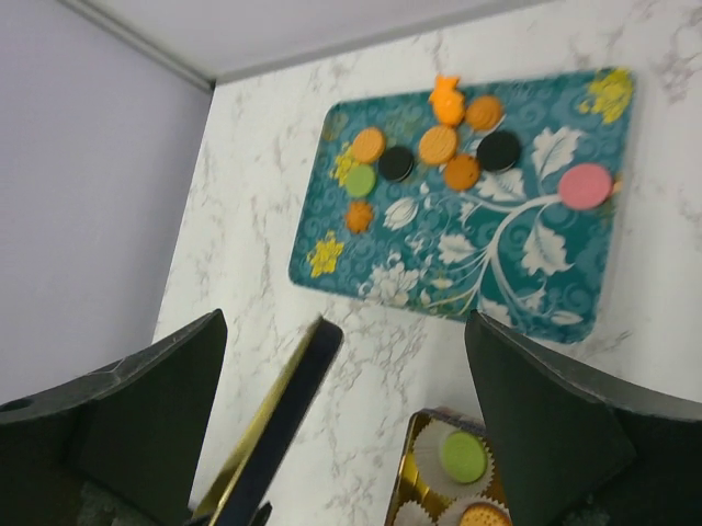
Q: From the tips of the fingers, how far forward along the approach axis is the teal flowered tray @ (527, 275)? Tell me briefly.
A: The teal flowered tray @ (527, 275): 18.1 centimetres.
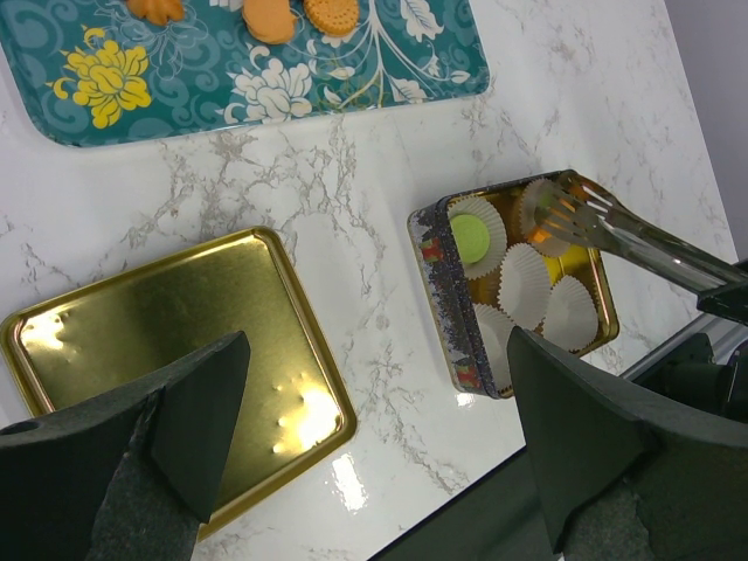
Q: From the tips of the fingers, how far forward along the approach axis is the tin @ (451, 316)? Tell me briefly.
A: The tin @ (451, 316): 14.1 centimetres.
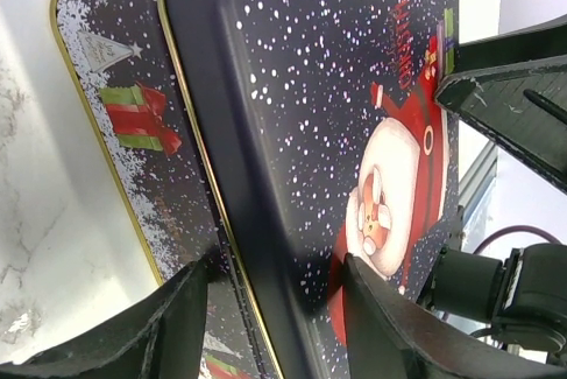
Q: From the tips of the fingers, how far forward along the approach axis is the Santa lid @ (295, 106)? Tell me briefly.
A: The Santa lid @ (295, 106): 1.3 centimetres.
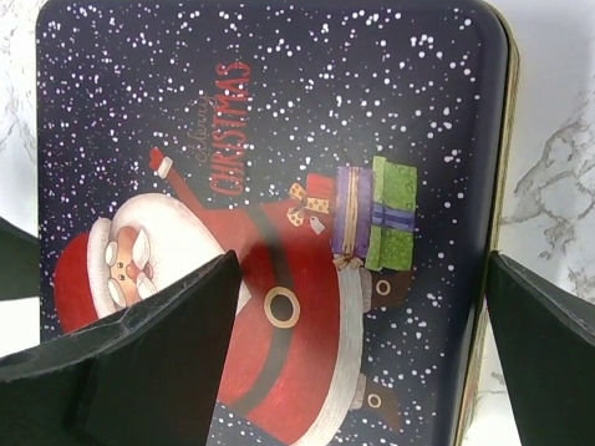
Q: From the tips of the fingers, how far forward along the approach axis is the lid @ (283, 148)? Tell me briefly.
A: The lid @ (283, 148): 2.3 centimetres.
